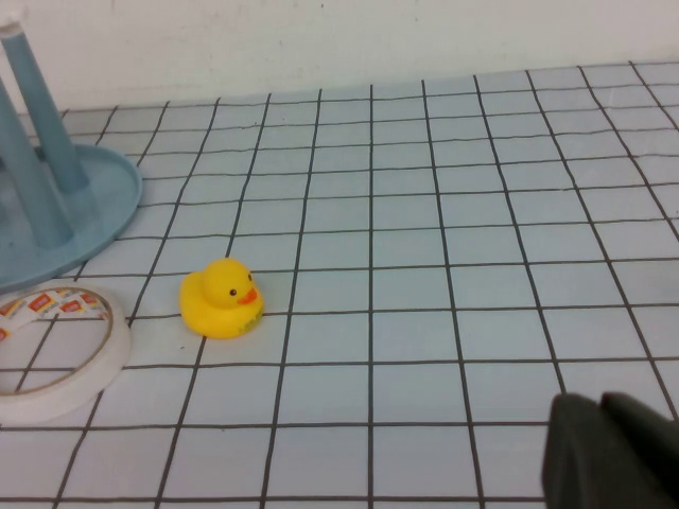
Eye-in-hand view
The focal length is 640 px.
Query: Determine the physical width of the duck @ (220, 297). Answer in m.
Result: roughly 0.042 m
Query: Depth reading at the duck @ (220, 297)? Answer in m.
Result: roughly 0.328 m
